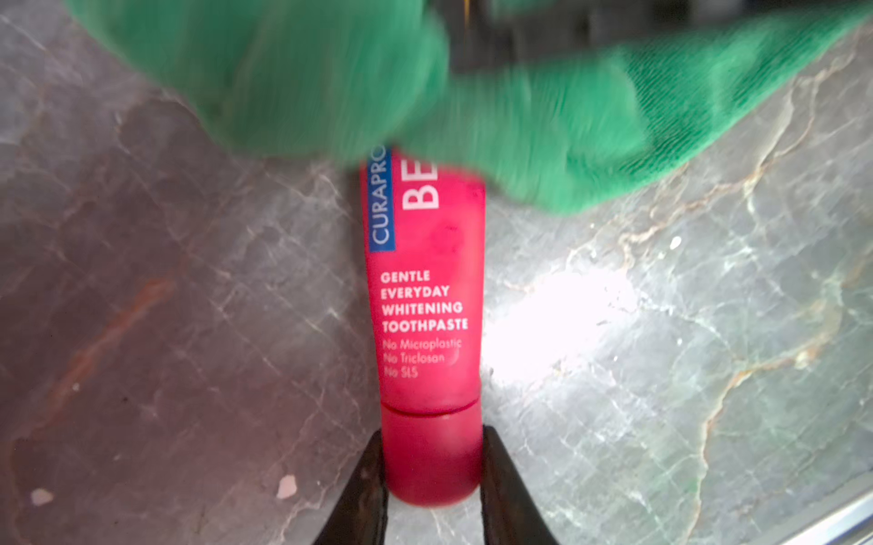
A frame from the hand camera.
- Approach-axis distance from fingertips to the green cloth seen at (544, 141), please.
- Roughly 0.032 m.
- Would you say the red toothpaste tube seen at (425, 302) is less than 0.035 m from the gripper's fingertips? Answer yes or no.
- No.
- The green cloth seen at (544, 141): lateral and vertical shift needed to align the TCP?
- Right by 0.032 m and up by 0.079 m.
